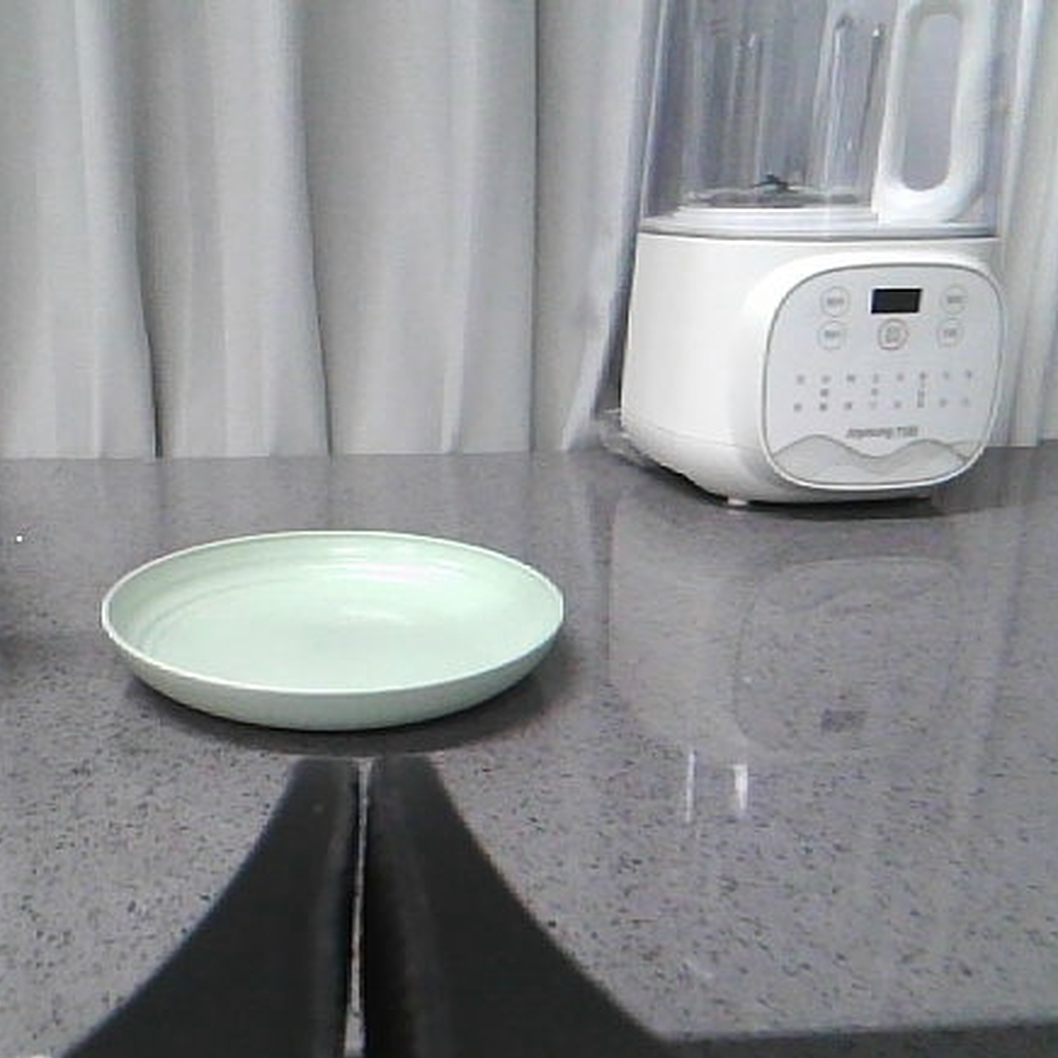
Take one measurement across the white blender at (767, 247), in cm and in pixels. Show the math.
Real span ≈ 20.7 cm
Edges: (637, 242), (995, 256)
Span in the image = √((995 - 637)² + (256 - 242)²) = 358 px
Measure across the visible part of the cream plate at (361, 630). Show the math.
Real span ≈ 18.2 cm
Edges: (107, 630), (556, 630)
Span in the image = 556 - 107 = 449 px
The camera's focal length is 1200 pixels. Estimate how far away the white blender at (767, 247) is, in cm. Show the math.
Distance = focal length · real span / span in the image = 1200 · 20.7 / 358 = 69.4 cm
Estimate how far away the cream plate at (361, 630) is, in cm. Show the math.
Distance = focal length · real span / span in the image = 1200 · 18.2 / 449 = 48.6 cm
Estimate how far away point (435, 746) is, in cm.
43.9
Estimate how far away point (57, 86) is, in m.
0.81
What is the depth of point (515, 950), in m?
0.08
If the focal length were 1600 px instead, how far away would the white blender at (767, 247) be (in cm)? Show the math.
Distance = focal length · real span / span in the image = 1600 · 20.7 / 358 = 92.5 cm
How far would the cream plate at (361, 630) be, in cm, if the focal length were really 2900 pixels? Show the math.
Distance = focal length · real span / span in the image = 2900 · 18.2 / 449 = 117.6 cm
